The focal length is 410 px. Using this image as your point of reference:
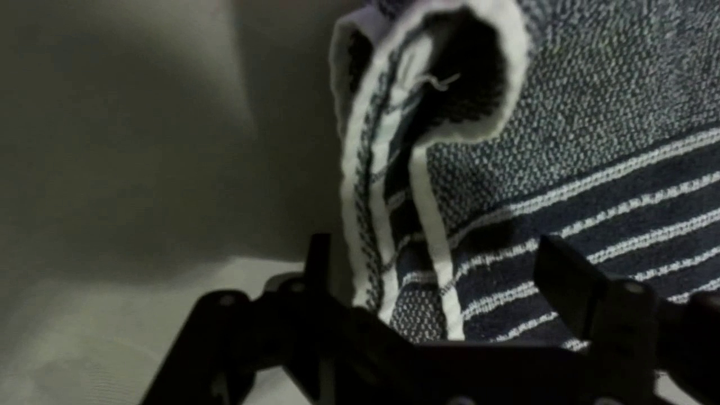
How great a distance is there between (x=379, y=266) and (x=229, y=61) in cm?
9.2

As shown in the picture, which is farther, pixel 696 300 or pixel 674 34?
pixel 674 34

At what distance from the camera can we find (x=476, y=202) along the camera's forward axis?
0.164 metres

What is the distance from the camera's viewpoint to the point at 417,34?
11.4 cm

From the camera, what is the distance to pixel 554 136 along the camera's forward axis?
165mm

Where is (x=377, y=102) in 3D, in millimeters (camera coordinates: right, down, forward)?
(5, -30, 122)

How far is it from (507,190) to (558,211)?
0.093 ft

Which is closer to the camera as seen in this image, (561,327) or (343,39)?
(343,39)

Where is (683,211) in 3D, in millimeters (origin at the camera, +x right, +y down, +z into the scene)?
(151, 3, 194)

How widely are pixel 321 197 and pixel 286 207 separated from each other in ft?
0.049

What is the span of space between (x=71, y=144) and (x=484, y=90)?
0.138 meters

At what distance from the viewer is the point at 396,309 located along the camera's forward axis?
17.2 centimetres

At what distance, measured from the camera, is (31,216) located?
141 millimetres

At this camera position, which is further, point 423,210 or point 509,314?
point 509,314

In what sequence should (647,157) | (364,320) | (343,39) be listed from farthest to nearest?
(647,157) > (343,39) > (364,320)

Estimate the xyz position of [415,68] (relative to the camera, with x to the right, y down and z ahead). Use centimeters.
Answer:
(1.6, -3.9, 11.9)

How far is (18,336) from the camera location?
0.152m

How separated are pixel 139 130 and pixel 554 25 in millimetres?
154

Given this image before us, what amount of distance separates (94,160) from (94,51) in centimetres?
3.6

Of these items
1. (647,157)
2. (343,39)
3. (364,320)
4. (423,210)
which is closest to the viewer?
(364,320)

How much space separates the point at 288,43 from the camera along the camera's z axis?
0.150 metres

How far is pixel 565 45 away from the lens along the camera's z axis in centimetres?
15.4

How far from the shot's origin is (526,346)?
3.79 inches
